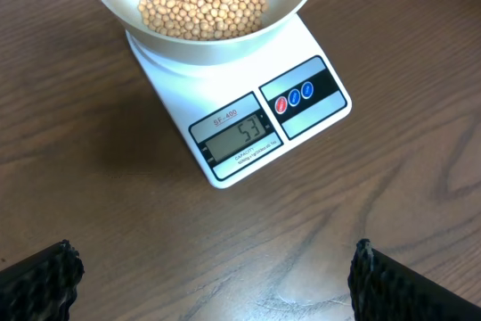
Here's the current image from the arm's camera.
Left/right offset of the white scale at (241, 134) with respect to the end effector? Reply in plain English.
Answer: That's 21 millimetres right.
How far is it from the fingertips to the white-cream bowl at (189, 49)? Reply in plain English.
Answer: It measures 142 millimetres.
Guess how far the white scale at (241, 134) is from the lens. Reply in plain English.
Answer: I'd say 254 millimetres.
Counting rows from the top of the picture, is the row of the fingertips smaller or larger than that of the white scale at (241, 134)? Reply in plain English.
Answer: The row number is larger for the fingertips.
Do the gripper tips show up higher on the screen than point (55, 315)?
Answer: Yes.
